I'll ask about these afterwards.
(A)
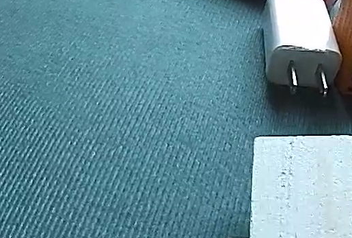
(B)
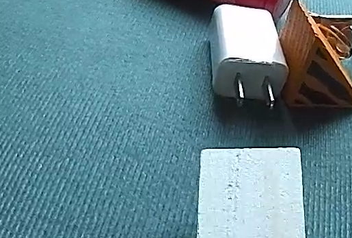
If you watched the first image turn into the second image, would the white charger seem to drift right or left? Left.
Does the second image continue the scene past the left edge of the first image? No.
